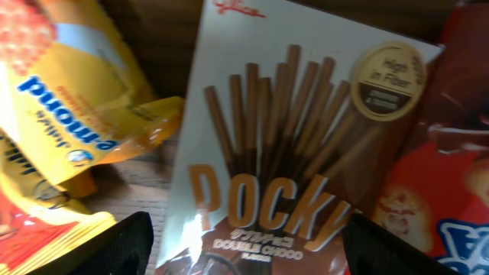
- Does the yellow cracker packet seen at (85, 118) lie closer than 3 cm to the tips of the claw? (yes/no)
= no
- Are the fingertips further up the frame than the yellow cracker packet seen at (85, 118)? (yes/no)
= no
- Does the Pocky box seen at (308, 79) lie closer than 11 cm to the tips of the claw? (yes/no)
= yes
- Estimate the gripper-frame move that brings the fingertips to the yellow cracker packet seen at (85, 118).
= left: 5.2 cm, up: 4.2 cm, forward: 0.5 cm
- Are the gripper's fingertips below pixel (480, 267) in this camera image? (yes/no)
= no
